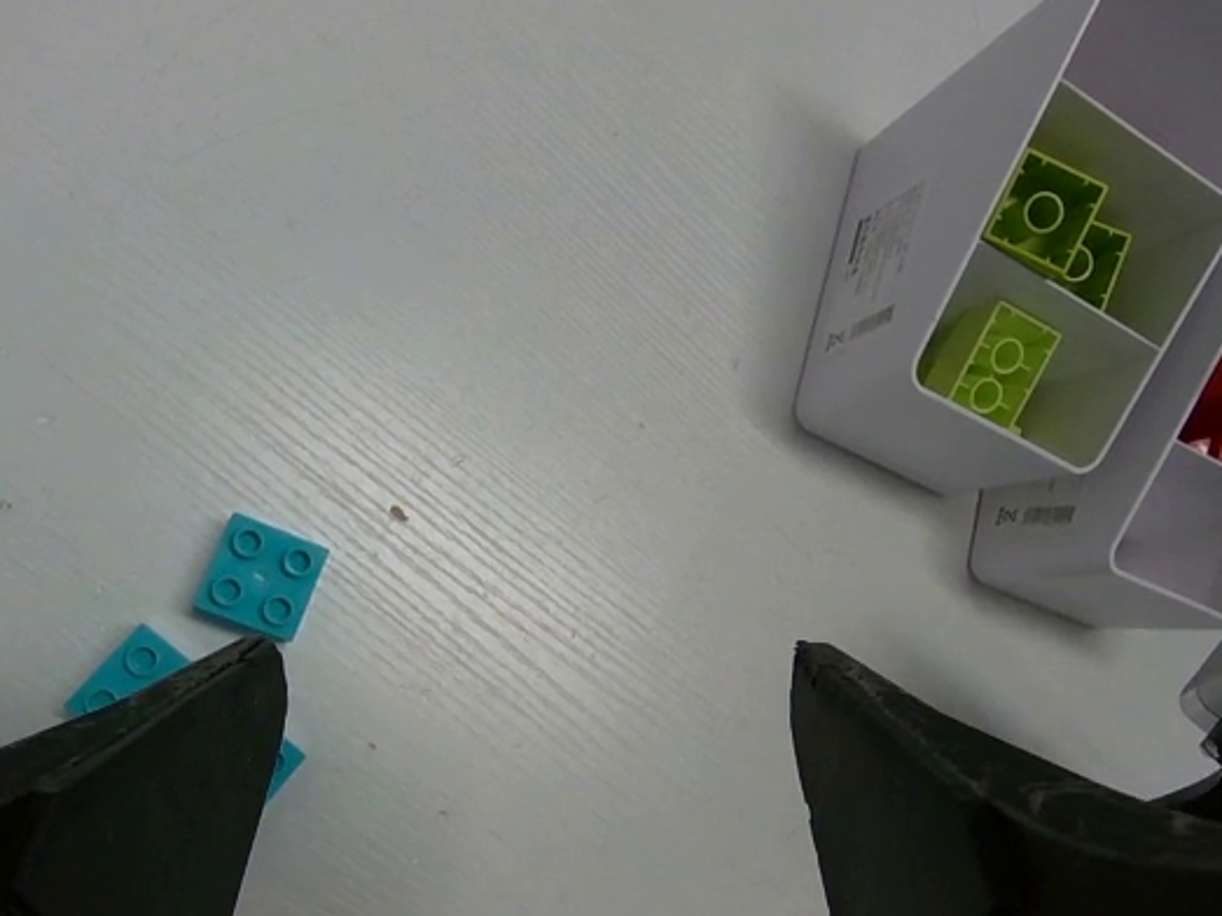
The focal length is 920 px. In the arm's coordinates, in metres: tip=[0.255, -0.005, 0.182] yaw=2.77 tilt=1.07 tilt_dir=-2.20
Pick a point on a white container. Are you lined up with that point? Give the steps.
White container: pixel (1122, 80)
Where the gripper would land if it went straight down: (340, 671)
Error right in the picture ≈ 0.263 m
Error up in the picture ≈ 0.220 m
Picture right, in the arm's axes = (cos(yaw), sin(yaw)) = (cos(2.77), sin(2.77)) = (-0.932, 0.363)
Picture up, in the arm's axes = (-sin(yaw), cos(yaw)) = (-0.363, -0.932)
Move = error right × picture right + error up × picture up = 0.263 × (-0.932, 0.363) + 0.220 × (-0.363, -0.932) = (-0.325, -0.110) m
Target = tip + move = (0.255, -0.005) + (-0.325, -0.110) = (-0.070, -0.115) m
Length of the move = √((-0.325)² + (-0.110)²) = 0.343 m
Lined up (within 0.02 m)? 0.343 ≥ 0.02, so no
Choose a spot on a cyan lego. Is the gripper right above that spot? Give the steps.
Cyan lego: pixel (260, 583)
Where the gripper would land if it went straight down: (340, 671)
Error right in the picture ≈ -0.029 m
Error up in the picture ≈ 0.027 m
Picture right, in the arm's axes = (cos(yaw), sin(yaw)) = (cos(2.77), sin(2.77)) = (-0.932, 0.363)
Picture up, in the arm's axes = (-sin(yaw), cos(yaw)) = (-0.363, -0.932)
Move = error right × picture right + error up × picture up = -0.029 × (-0.932, 0.363) + 0.027 × (-0.363, -0.932) = (0.017, -0.036) m
Target = tip + move = (0.255, -0.005) + (0.017, -0.036) = (0.272, -0.041) m
Length of the move = √(0.017² + (-0.036)²) = 0.040 m
Lined up (within 0.02 m)? 0.040 ≥ 0.02, so no
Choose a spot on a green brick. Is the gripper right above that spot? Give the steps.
Green brick: pixel (991, 356)
Where the gripper would land if it went straight down: (340, 671)
Error right in the picture ≈ 0.221 m
Error up in the picture ≈ 0.116 m
Picture right, in the arm's axes = (cos(yaw), sin(yaw)) = (cos(2.77), sin(2.77)) = (-0.932, 0.363)
Picture up, in the arm's axes = (-sin(yaw), cos(yaw)) = (-0.363, -0.932)
Move = error right × picture right + error up × picture up = 0.221 × (-0.932, 0.363) + 0.116 × (-0.363, -0.932) = (-0.248, -0.028) m
Target = tip + move = (0.255, -0.005) + (-0.248, -0.028) = (0.007, -0.033) m
Length of the move = √((-0.248)² + (-0.028)²) = 0.250 m
Lined up (within 0.02 m)? 0.250 ≥ 0.02, so no
